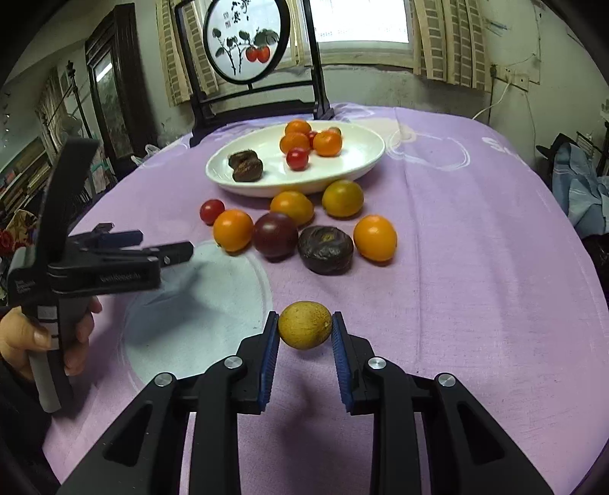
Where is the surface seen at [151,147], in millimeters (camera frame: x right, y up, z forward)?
(-860, 622, 989)

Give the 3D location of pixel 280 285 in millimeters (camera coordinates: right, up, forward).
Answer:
(-20, -21, 184)

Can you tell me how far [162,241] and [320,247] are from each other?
19.8cm

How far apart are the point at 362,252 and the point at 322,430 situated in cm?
13.3

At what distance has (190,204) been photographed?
294 mm

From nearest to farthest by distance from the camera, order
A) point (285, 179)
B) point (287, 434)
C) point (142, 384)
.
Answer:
1. point (287, 434)
2. point (142, 384)
3. point (285, 179)

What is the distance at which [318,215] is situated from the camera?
0.238 metres

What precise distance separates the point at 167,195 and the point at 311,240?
0.289 m

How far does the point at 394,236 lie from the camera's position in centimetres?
17.3

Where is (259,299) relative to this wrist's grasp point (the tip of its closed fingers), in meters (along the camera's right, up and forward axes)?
(-0.037, 0.005, 0.048)

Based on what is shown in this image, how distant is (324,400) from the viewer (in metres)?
0.120

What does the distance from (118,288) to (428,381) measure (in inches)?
6.61

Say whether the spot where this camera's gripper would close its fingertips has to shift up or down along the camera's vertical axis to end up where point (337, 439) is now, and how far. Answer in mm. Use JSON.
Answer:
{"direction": "down", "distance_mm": 64}

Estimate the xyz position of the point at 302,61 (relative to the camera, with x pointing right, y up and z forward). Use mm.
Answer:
(-18, 917, 804)

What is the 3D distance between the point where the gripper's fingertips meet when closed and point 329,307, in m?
0.039

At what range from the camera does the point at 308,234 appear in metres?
0.189

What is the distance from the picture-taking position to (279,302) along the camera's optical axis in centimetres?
17.3

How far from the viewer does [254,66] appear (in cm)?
39.0

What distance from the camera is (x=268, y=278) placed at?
0.190 meters

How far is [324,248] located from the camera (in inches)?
7.04

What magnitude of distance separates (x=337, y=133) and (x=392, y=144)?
9.8 cm

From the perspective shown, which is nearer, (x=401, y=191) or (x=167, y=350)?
(x=167, y=350)

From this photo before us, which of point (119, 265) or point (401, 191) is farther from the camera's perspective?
point (401, 191)

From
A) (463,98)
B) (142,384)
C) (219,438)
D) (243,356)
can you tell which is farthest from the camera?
(463,98)

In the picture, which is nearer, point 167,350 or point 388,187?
point 167,350

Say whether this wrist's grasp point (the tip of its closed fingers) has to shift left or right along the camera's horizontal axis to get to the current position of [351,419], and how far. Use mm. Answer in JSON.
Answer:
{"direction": "right", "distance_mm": 25}

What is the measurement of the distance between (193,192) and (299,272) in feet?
0.785
